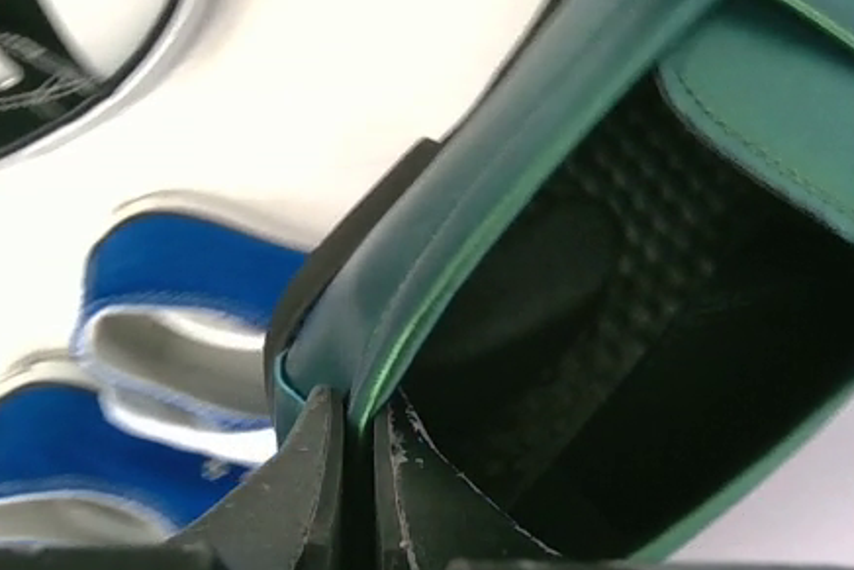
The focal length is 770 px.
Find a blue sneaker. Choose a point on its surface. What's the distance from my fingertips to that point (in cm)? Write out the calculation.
Where the fingertips would meet: pixel (362, 404), depth: about 14.9 cm
Blue sneaker: pixel (189, 273), depth: about 25.5 cm
Ahead = object depth - fingertip depth = 25.5 - 14.9 = 10.6 cm
Right of the fingertips: about -6.0 cm
Down from the fingertips: about -2.9 cm
Total distance = sqrt(ahead^2 + right^2 + down^2) = sqrt(10.6^2 + (-6.0)^2 + (-2.9)^2) = 12.5 cm
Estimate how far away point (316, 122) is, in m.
0.294
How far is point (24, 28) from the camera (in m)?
0.224
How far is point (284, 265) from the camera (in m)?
0.279
